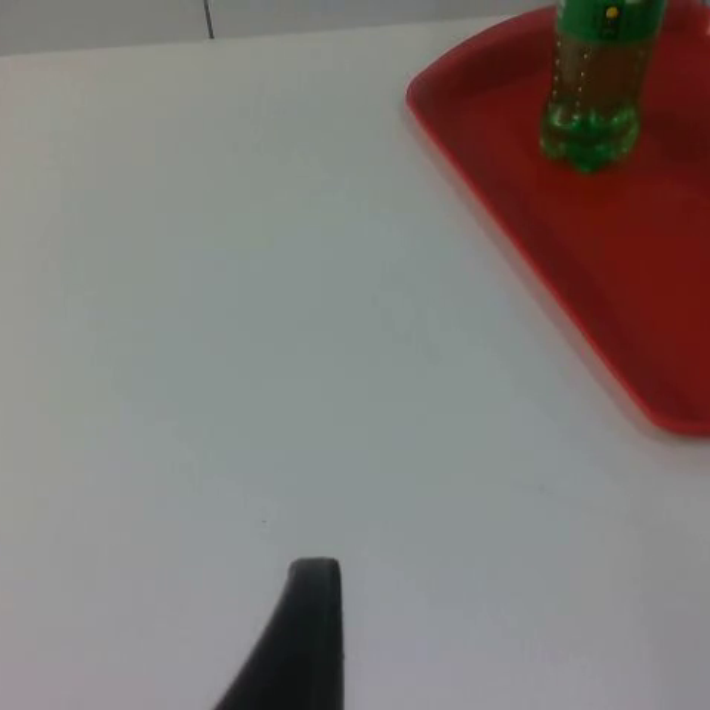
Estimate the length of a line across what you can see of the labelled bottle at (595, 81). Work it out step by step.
Real span ≈ 5.3 cm
Edges: (552, 76), (640, 88)
Apparent span = √((640 - 552)² + (88 - 76)²) = 89 px
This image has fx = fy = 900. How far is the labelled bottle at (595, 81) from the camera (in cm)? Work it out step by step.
Depth = focal length · real span / apparent span = 900 · 5.3 / 89 = 53.6 cm
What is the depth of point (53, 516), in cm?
46.1
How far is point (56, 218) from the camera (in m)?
0.61
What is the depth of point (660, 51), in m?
0.68
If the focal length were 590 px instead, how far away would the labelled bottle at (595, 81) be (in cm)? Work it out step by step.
Depth = focal length · real span / apparent span = 590 · 5.3 / 89 = 35.1 cm
